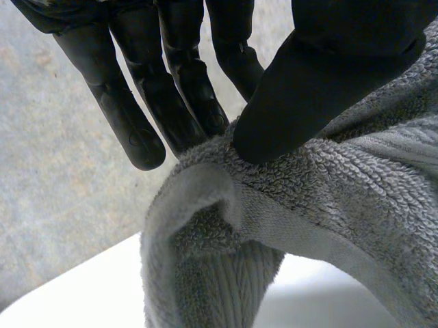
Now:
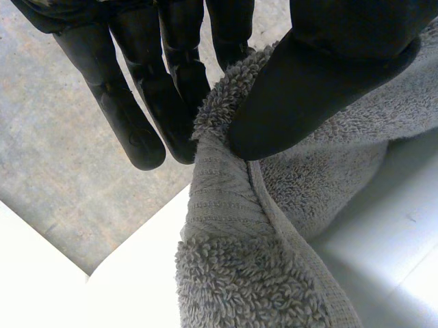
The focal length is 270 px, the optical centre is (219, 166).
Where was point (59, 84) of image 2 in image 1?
[27, 99]
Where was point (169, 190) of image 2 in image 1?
[117, 233]
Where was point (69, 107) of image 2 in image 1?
[30, 125]
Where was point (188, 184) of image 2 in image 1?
[139, 232]
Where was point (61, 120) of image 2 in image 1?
[17, 136]
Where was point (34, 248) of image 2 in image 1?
out of view
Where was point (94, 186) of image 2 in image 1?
[35, 214]
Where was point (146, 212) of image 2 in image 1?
[86, 252]
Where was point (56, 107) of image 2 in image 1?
[15, 122]
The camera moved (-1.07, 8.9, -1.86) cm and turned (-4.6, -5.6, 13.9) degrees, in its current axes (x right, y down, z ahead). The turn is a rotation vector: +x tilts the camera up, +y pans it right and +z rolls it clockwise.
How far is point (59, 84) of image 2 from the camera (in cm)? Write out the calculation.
In image 1: (27, 99)
Lens distortion: small
With the camera's turn undone = (27, 99) rotated by (4.6, 5.6, -13.9) degrees = (49, 124)
Disparity in y = 124 - 84 = 40 px
Pixels from centre = 124 - 166 = -42 px
Depth = (focal length * move down - pixels from centre * move ahead) / disparity = (270 * 8.9 - (-42) * (-1.86)) / 40 = (2403 - 78.12) / 40 = 2324.88 / 40 = 58.1 cm
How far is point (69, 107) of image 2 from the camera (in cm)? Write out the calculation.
In image 1: (30, 125)
Lens distortion: small
With the camera's turn undone = (30, 125) rotated by (4.6, 5.6, -13.9) degrees = (59, 147)
Disparity in y = 147 - 107 = 40 px
Pixels from centre = 147 - 166 = -19 px
Depth = (focal length * move down - pixels from centre * move ahead) / disparity = (270 * 8.9 - (-19) * (-1.86)) / 40 = (2403 - 35.34) / 40 = 2367.66 / 40 = 59.2 cm
